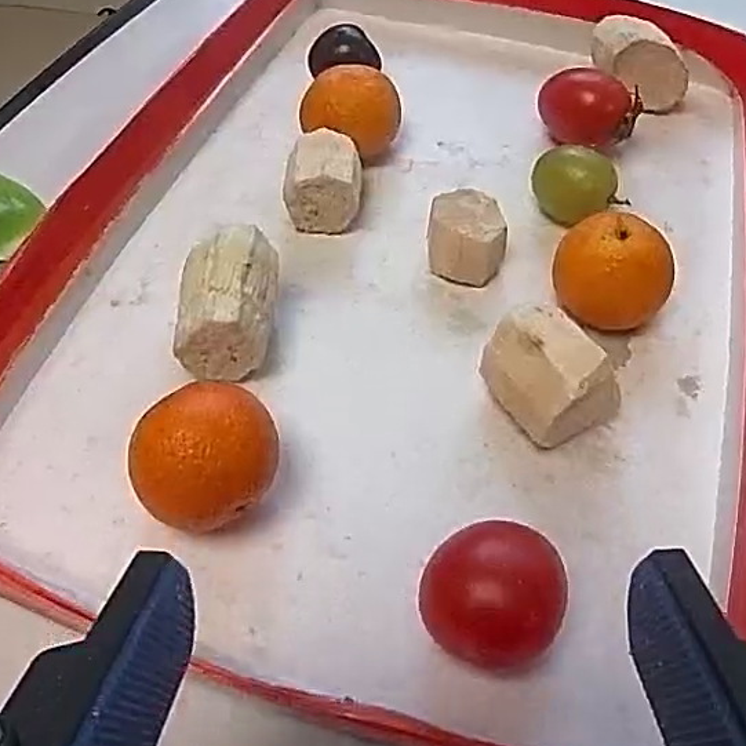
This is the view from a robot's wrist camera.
Query: A gripper starting at the camera moves straight at a fixed speed. Which of the green grape @ (x=570, y=178) or the red tomato @ (x=492, y=583) takes less time to reach?
Result: the red tomato
Query: If the gripper ignored the item closer to the image's bottom edge, which of the red tomato @ (x=492, y=583) or the green grape @ (x=570, y=178) would it pick?
Result: the green grape
Query: If the red tomato @ (x=492, y=583) were pushed to the right in the image, would it end up nearer the photo's centre?
Result: no
